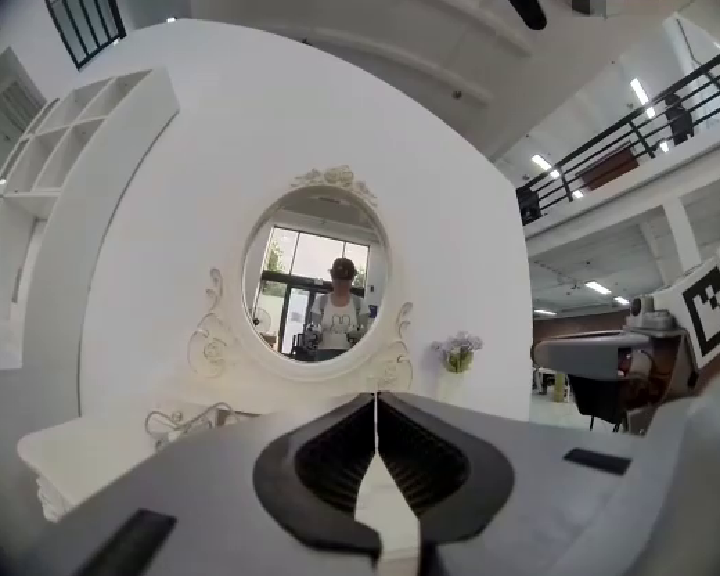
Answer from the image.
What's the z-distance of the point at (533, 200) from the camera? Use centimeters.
273.9 centimeters
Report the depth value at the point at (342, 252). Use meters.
0.696 meters
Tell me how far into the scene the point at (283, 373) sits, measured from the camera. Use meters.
0.538 meters
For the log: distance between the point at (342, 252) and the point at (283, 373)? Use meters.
0.416 meters
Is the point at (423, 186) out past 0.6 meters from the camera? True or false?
true
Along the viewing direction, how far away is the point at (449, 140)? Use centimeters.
96.8 centimeters
